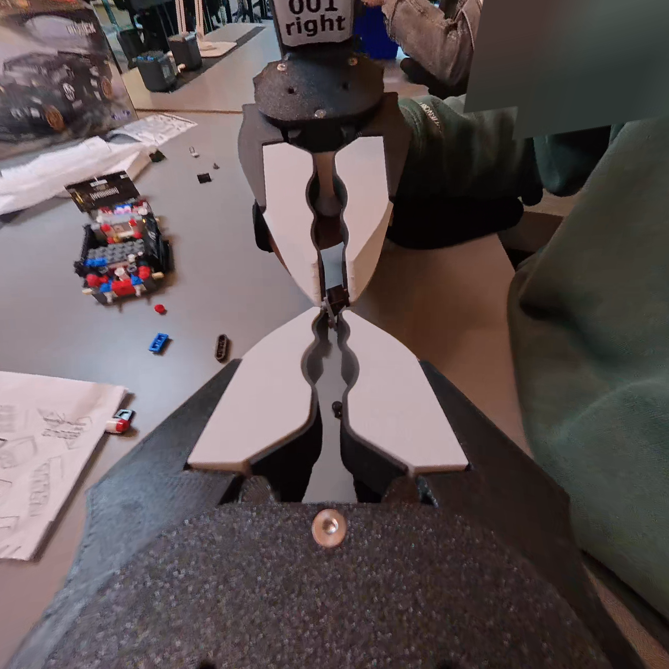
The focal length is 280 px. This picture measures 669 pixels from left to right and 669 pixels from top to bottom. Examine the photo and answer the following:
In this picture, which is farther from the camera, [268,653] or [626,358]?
[626,358]

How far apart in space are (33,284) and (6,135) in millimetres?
343

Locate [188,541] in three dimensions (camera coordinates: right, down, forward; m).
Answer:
(-0.024, 0.035, 0.047)

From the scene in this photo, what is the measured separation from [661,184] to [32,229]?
54.4cm

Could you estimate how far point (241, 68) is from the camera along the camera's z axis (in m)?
0.748

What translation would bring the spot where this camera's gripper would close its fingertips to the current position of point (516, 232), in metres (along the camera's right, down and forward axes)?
(0.240, -0.124, 0.225)

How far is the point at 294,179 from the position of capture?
0.147 meters

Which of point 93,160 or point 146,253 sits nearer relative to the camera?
point 146,253

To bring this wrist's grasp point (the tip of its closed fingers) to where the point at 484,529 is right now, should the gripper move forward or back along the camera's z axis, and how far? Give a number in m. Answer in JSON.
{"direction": "back", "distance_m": 0.094}

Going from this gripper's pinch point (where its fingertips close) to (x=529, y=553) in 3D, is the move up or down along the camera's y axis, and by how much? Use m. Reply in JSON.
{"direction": "down", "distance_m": 0.048}

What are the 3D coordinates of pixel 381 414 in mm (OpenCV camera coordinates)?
(13, 21, 75)

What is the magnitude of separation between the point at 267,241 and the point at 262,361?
4.78 inches

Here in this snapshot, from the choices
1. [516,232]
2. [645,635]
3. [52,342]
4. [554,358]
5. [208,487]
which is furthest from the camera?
[516,232]

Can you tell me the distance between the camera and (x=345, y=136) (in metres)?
0.156

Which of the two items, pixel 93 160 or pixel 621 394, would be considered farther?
pixel 93 160

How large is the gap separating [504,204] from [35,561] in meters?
0.477

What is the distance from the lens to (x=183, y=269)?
28.1cm

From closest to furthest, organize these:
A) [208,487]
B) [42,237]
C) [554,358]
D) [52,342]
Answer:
[208,487], [554,358], [52,342], [42,237]

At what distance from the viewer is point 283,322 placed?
0.243m

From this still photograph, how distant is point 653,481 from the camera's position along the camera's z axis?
0.409 feet

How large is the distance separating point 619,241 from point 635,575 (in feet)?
0.554

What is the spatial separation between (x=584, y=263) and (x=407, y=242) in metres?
0.153

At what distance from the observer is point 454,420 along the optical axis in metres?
0.074

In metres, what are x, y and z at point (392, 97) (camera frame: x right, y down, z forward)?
(0.033, -0.134, 0.159)

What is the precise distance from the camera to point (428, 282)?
27.2cm

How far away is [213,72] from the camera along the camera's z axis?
2.372 ft

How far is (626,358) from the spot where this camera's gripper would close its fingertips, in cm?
17.1
